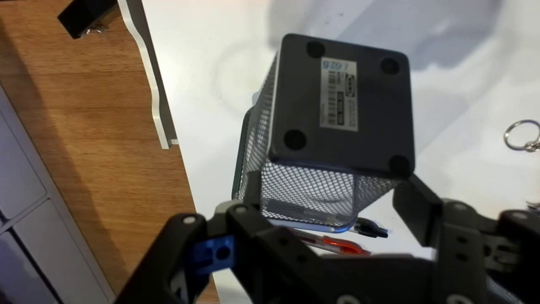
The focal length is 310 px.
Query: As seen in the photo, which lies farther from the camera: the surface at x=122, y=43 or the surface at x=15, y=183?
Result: The surface at x=15, y=183
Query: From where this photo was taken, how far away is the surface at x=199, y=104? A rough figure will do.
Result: 1 ft
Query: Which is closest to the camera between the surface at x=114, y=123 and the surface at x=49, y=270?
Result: The surface at x=114, y=123
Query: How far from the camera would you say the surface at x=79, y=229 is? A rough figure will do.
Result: 6 ft
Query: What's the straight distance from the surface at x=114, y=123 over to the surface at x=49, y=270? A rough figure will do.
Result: 3 ft
